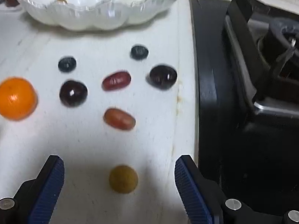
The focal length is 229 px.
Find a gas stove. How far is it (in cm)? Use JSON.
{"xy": [297, 72], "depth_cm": 20.8}
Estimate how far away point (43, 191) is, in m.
0.083
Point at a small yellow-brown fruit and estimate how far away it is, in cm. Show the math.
Pixel: (123, 179)
Edge pixels: (108, 179), (138, 179)
Span in pixels = 138 - 108 = 30 px
True span: about 2.2 cm
Depth = focal length * true span / span in pixels = 229 * 2.2 / 30 = 16.8 cm
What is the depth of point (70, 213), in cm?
15.8
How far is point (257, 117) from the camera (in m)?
0.207
